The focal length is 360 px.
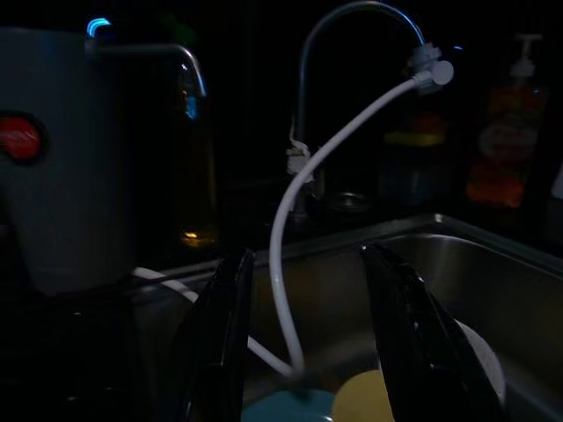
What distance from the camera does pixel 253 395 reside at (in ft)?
1.588

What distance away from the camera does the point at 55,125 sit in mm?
300

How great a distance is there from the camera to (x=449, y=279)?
581 millimetres

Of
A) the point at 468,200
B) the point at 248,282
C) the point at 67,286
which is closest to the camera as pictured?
the point at 248,282

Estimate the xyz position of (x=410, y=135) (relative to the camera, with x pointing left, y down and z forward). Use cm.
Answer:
(-21.3, -12.2, 60.4)

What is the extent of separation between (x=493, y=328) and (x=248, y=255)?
0.574m

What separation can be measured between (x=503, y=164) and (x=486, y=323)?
261 millimetres

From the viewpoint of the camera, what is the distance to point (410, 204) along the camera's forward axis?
0.641 meters

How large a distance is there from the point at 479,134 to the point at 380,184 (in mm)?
183

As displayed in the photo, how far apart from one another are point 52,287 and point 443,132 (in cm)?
59.9

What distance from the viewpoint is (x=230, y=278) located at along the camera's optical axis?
8.7 cm

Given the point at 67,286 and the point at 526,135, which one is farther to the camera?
the point at 526,135

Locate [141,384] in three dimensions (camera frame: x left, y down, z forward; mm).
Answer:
(111, 137, 275)

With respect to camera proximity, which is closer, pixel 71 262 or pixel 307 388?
pixel 71 262

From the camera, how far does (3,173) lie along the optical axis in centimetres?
31.1

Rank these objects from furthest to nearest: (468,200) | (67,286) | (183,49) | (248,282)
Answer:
1. (468,200)
2. (67,286)
3. (183,49)
4. (248,282)

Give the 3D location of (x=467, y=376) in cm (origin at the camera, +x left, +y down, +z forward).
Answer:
(-3.2, 3.0, 6.2)

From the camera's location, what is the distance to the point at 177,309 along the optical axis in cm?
40.9

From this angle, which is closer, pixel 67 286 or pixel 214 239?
pixel 67 286

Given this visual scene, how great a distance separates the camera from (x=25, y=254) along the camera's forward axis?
35.0cm

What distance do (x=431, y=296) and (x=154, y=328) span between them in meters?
0.360

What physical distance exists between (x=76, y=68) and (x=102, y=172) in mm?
93

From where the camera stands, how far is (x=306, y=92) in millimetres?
483
